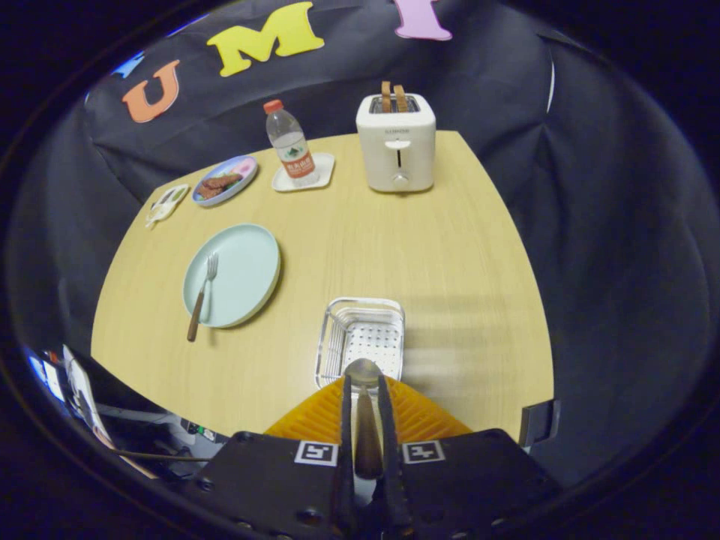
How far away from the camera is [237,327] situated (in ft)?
1.108

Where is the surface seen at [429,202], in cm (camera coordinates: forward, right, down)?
(41.7, 12.7, -14.3)

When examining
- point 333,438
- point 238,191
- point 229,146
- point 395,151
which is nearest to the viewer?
point 333,438

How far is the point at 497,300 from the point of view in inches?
11.99

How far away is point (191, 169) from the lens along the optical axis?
2.432 ft

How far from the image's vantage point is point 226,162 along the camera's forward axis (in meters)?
0.590

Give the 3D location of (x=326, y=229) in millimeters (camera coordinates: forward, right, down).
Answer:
(418, -59, -83)

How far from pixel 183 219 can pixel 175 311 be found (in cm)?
32.9

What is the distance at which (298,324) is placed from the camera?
32.9cm

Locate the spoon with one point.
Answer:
(364,409)

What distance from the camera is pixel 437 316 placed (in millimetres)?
307

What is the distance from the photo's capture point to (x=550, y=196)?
59.3 cm

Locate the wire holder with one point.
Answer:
(362,336)

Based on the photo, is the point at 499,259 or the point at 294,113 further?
the point at 294,113

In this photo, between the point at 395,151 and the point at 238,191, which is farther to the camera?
the point at 238,191

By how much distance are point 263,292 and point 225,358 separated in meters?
0.140

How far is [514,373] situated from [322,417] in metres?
0.284

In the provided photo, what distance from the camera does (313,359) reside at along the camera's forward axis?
0.298m

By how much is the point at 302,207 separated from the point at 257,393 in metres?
0.390
